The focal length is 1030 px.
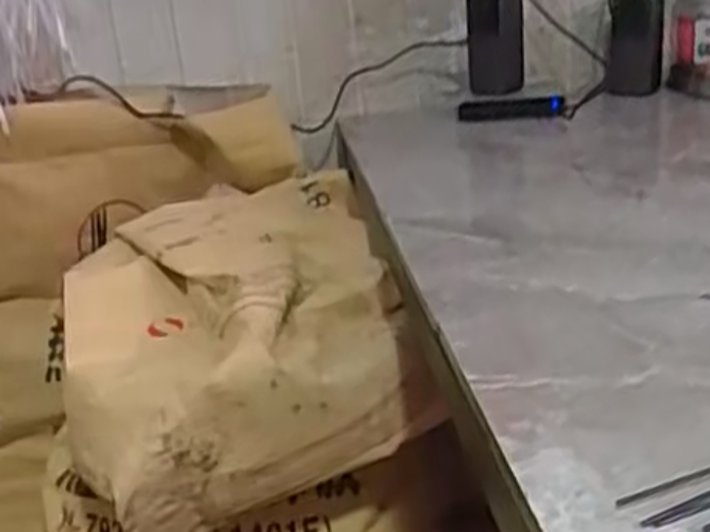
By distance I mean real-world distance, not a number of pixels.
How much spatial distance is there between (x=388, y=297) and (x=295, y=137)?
17.06 inches

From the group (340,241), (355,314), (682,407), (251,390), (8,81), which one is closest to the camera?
(682,407)

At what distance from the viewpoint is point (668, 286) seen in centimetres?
78.3

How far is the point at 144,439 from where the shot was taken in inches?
35.62

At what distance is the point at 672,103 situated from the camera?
1.393 m

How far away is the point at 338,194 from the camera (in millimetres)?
1338

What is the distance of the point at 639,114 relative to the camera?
4.613ft

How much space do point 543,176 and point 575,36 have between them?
0.915 feet

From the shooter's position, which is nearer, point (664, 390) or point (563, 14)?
point (664, 390)

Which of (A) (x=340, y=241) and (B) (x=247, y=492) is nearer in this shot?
(B) (x=247, y=492)

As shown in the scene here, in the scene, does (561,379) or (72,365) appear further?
(72,365)

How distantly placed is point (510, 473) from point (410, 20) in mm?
886

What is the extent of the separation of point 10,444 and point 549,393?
3.372 feet

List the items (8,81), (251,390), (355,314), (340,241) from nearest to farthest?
(251,390), (355,314), (340,241), (8,81)

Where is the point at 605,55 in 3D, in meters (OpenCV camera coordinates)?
(0.333, -0.281, 1.393)

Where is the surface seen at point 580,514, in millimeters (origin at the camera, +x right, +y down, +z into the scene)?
(110, 121, 504)

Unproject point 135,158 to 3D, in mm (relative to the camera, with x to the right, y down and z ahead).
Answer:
(-322, -157, 1496)

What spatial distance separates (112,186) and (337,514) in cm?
68.2

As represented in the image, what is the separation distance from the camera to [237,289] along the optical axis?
1012 mm

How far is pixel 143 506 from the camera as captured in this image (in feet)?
2.970

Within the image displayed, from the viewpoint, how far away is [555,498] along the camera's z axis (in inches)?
20.36

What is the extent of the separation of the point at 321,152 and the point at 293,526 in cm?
56.8

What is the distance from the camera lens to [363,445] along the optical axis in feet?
3.066
